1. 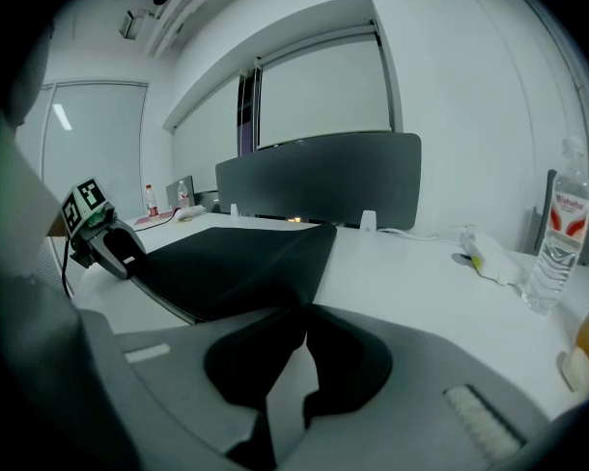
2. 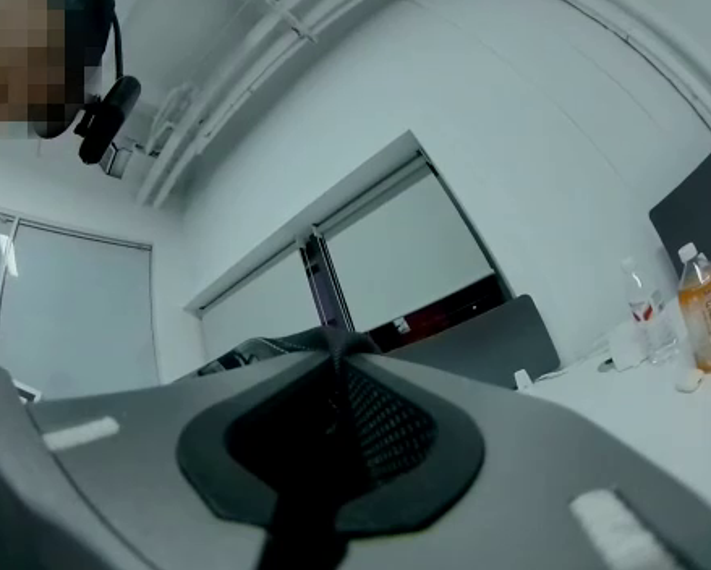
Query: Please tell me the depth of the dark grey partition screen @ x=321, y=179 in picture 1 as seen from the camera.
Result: It's about 376 millimeters away.
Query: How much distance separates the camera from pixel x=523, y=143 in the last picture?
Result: That's 666 millimeters.
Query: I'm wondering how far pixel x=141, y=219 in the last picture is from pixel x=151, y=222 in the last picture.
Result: That's roughly 94 millimeters.
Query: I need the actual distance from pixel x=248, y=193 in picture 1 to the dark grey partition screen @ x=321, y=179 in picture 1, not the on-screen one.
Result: The distance is about 304 millimeters.
